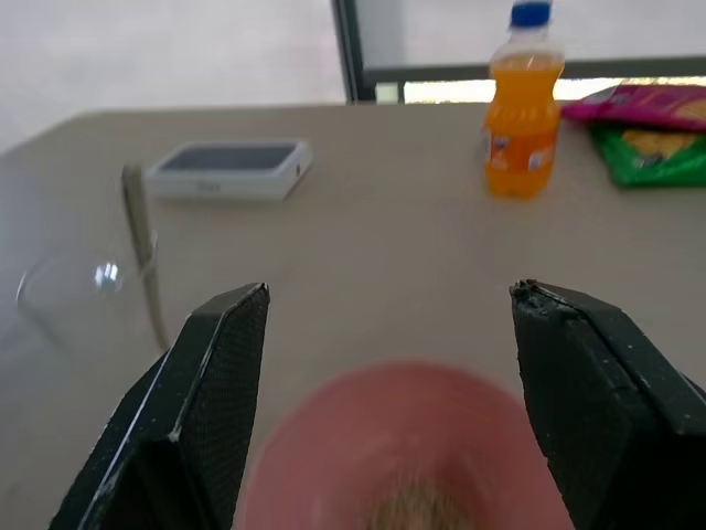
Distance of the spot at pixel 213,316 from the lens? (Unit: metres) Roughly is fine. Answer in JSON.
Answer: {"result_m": 0.08}
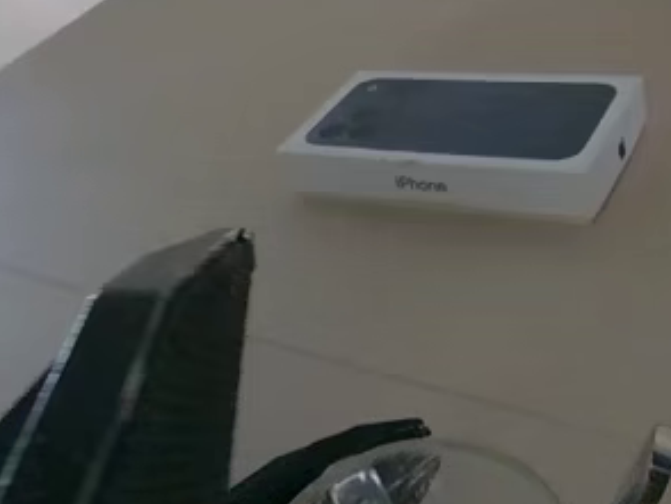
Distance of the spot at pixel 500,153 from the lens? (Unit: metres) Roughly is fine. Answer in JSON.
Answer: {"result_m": 0.43}
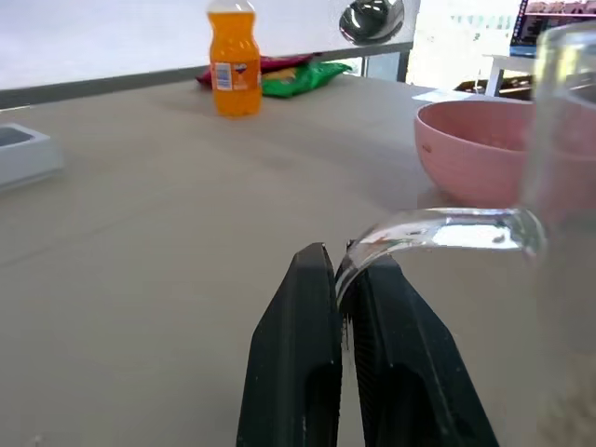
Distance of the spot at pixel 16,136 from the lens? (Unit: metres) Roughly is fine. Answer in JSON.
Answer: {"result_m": 0.31}
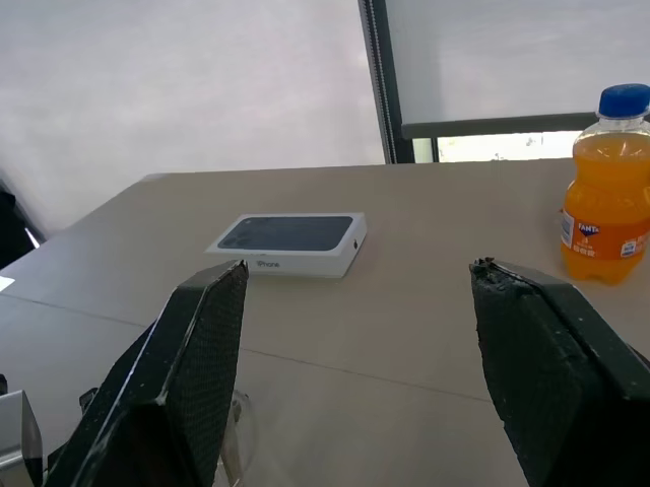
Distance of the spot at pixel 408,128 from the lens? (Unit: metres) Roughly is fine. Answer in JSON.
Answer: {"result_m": 0.76}
